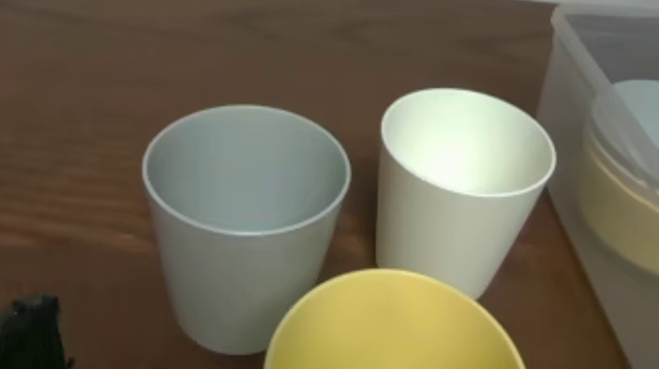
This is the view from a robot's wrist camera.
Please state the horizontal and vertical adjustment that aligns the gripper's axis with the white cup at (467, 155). Right by 51 mm / down by 97 mm.
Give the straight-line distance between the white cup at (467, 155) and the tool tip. 233 mm.
